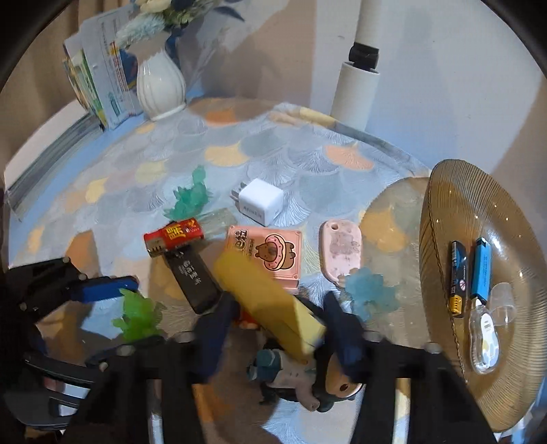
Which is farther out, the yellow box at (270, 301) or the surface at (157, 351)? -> The yellow box at (270, 301) is further away.
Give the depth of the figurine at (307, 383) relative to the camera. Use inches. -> About 3.5 inches from the camera.
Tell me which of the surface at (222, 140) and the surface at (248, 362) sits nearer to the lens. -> the surface at (248, 362)
